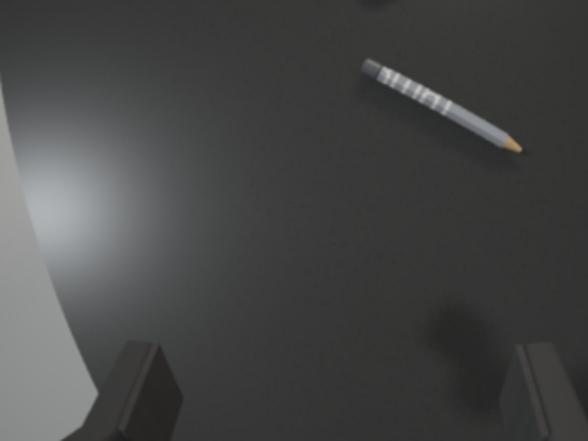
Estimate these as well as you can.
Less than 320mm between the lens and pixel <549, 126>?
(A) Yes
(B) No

(A)

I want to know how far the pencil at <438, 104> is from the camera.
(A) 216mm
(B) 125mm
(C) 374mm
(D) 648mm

(A)

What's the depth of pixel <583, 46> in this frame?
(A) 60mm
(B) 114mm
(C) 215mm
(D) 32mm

(C)

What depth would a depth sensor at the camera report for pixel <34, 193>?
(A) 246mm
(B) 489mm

(A)

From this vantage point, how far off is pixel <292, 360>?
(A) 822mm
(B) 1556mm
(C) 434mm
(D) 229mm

(D)

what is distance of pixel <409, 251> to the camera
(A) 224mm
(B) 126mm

(A)

